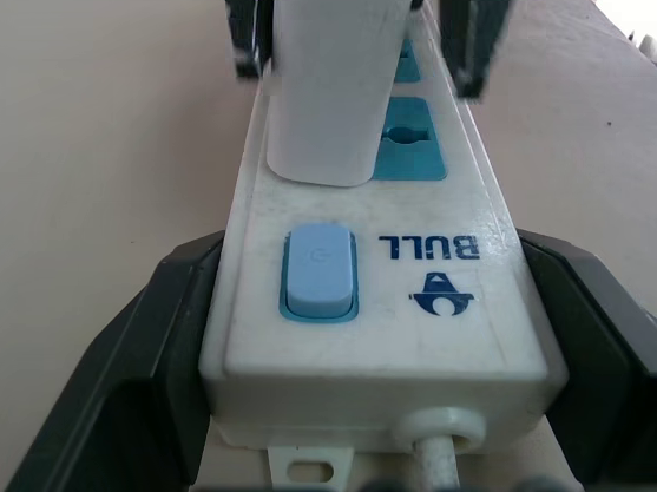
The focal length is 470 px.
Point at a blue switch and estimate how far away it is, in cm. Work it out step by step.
Location: (317, 290)
Endpoints: (283, 272), (354, 272)
Size in pixels = 354 - 283 = 71 px
Actual size ≈ 1.2 cm
Depth = focal length × actual size / size in pixels = 470 × 1.2 / 71 = 7.9 cm
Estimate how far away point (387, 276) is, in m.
0.08
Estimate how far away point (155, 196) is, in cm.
14.3
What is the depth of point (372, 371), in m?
0.07
